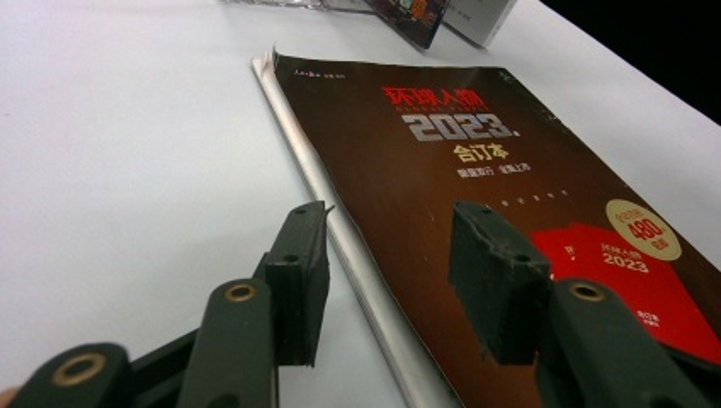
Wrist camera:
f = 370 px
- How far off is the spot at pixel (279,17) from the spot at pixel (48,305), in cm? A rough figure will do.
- That's roughly 24cm.
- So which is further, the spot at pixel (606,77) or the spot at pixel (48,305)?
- The spot at pixel (606,77) is further.
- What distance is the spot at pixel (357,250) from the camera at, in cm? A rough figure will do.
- Approximately 15cm.
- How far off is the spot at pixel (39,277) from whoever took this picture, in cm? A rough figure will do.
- Its depth is about 11cm.
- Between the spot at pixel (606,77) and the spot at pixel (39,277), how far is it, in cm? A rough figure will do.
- Somewhere around 49cm.
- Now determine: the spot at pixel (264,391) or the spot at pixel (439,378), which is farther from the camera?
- The spot at pixel (439,378), it's more distant.
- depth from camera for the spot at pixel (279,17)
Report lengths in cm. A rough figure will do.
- Looks like 27cm.
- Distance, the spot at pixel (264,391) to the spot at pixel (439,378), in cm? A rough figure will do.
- Best guess: 9cm.
